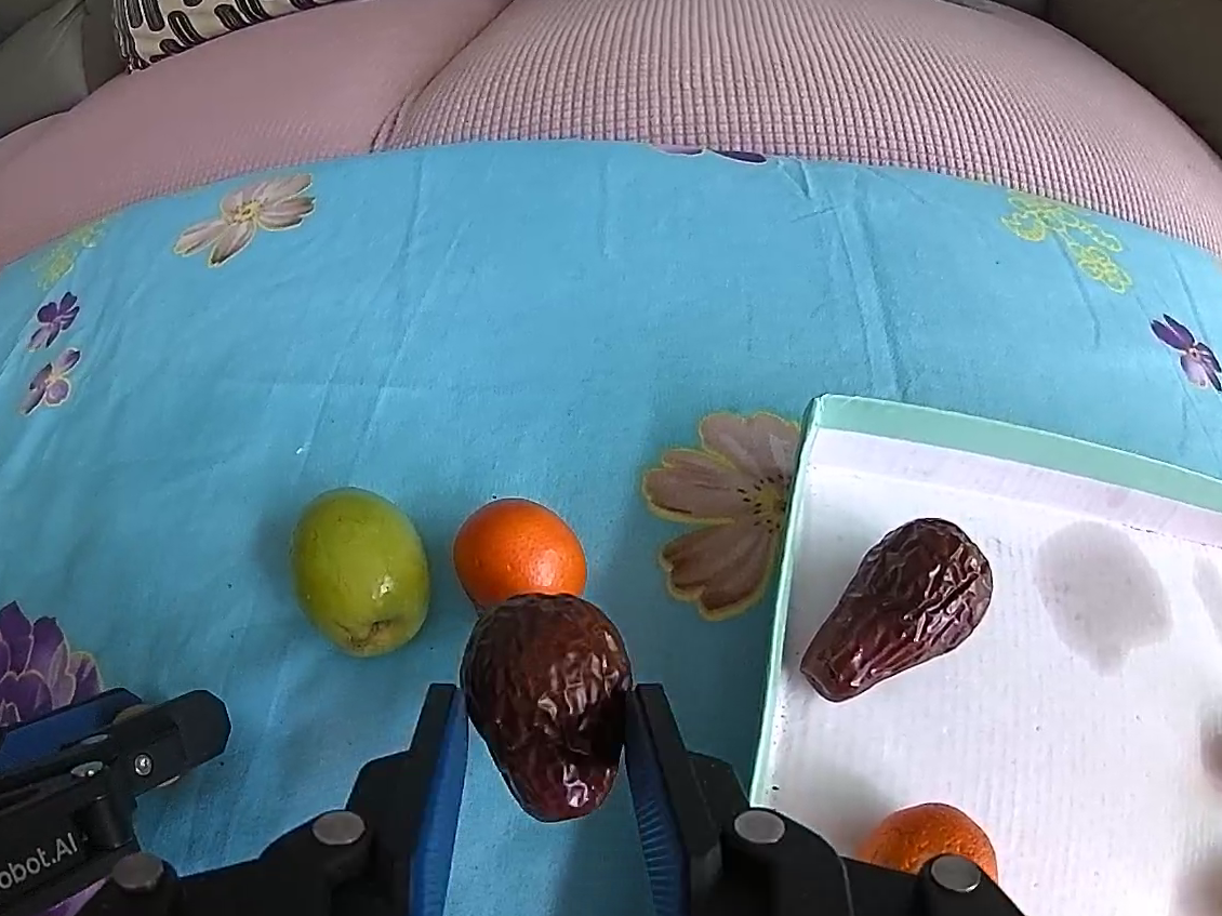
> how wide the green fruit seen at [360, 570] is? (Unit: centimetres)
Approximately 3.8 cm.
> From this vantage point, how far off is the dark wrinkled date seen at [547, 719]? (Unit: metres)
Its depth is about 0.115 m.
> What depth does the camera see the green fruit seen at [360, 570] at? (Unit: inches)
I'd estimate 6.6 in.
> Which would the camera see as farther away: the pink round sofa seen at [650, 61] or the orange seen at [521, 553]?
The pink round sofa, it's more distant.
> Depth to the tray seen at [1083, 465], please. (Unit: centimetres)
It's roughly 15.4 cm from the lens.
